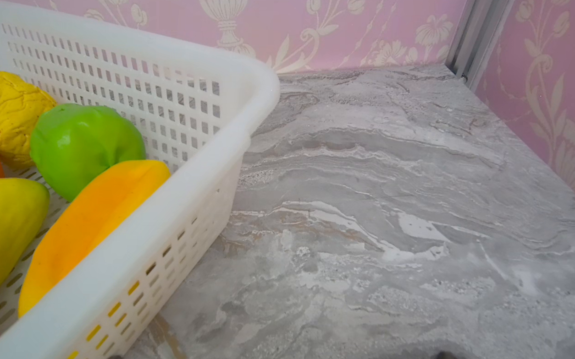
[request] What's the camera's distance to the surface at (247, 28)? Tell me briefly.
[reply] Looks like 401 mm.
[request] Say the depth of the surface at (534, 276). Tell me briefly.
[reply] 205 mm, roughly.
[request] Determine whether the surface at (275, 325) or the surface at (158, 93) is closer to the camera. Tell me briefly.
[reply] The surface at (275, 325) is closer to the camera.
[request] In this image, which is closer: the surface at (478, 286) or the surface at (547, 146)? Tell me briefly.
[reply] The closer one is the surface at (478, 286).
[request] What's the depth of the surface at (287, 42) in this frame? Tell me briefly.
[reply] Close to 419 mm.
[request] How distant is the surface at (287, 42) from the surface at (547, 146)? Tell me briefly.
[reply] It's about 324 mm.
